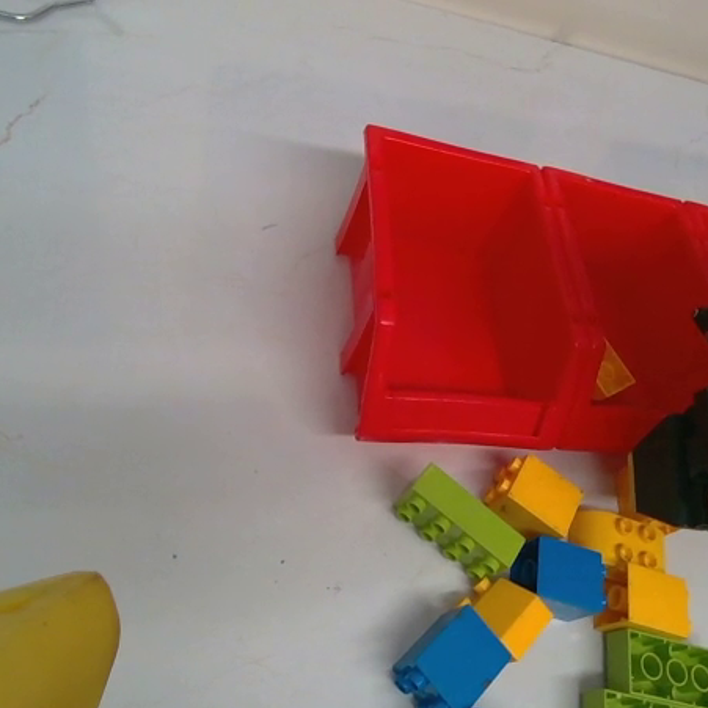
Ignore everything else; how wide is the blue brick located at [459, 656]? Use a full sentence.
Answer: For the blue brick located at [459, 656], the width is 1.4 inches.
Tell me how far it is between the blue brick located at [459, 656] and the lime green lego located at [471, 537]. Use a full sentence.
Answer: Measured point to point, the blue brick located at [459, 656] and the lime green lego located at [471, 537] are 2.2 inches apart.
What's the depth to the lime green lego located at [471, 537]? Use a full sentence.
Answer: The estimated depth of the lime green lego located at [471, 537] from the camera is 12.2 inches.
